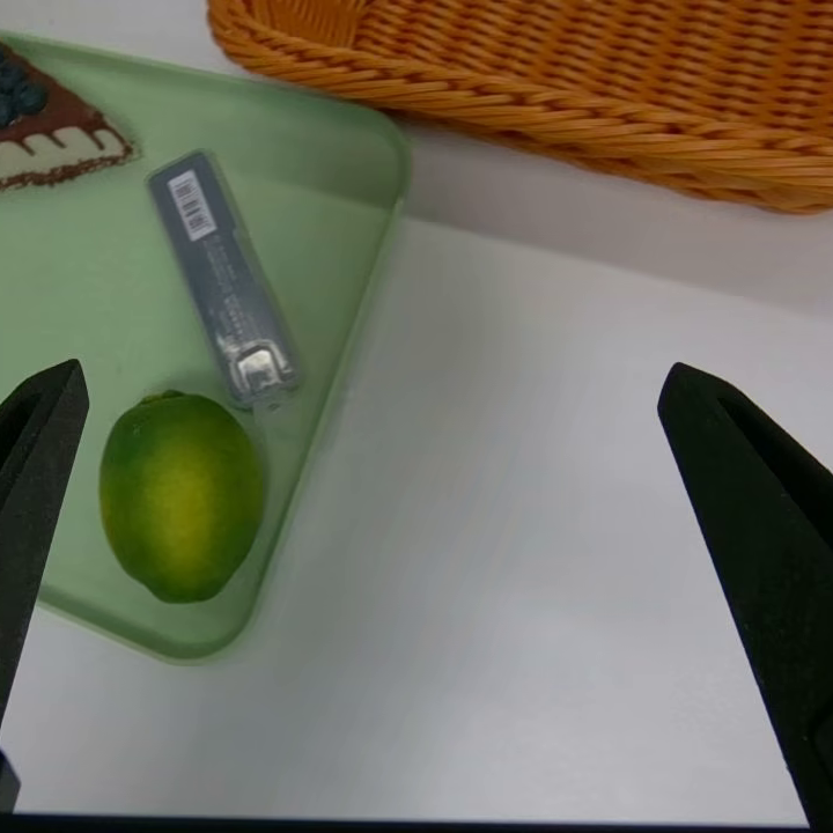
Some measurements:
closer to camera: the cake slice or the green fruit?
green fruit
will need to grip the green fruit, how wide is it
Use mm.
64
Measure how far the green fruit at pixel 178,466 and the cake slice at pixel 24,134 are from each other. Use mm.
183
